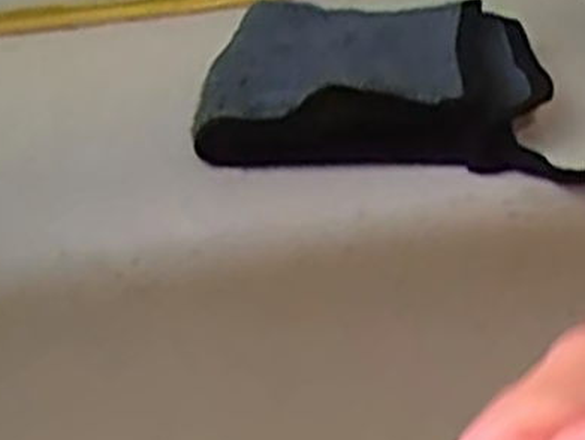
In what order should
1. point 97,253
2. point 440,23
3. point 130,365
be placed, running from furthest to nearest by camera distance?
point 440,23
point 130,365
point 97,253

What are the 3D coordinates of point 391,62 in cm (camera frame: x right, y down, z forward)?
(3.5, -5.6, 37.6)

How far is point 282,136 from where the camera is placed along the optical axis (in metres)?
0.322

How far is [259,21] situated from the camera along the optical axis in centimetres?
41.6

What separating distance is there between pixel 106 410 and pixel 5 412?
33 mm

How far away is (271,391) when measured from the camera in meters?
0.349

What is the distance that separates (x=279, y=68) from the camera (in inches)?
14.87

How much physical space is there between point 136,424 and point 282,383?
50mm

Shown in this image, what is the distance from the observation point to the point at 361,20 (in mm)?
410

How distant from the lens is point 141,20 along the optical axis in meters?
0.467

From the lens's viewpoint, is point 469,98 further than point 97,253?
Yes

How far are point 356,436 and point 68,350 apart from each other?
11.5cm

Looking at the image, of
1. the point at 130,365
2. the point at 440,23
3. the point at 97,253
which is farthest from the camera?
the point at 440,23

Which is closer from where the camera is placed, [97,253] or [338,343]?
[97,253]

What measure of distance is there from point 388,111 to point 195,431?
124mm

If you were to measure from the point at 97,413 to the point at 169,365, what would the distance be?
0.029 metres

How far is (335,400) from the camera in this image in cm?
35.9

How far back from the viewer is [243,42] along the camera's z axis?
1.302 feet

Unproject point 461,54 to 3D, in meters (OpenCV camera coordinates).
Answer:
(0.059, -0.058, 0.375)

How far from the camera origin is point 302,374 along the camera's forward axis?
1.146ft

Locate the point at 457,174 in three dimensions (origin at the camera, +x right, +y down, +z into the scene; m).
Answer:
(0.049, -0.014, 0.320)

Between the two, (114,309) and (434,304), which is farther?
(434,304)

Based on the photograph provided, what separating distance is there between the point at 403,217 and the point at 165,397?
0.320 ft
